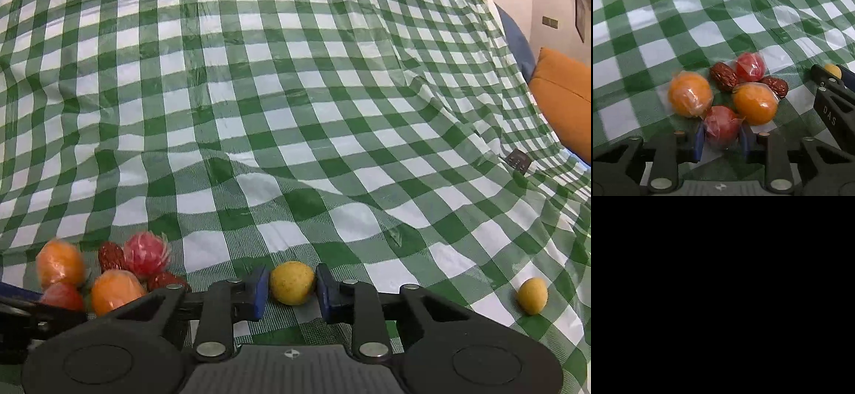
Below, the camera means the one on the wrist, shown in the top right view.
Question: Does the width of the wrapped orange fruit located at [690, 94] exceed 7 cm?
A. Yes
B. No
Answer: B. No

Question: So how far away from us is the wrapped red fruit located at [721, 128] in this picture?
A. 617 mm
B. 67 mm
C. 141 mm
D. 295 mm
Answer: C. 141 mm

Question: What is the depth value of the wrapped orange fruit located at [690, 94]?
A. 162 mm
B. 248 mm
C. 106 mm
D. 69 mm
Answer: A. 162 mm

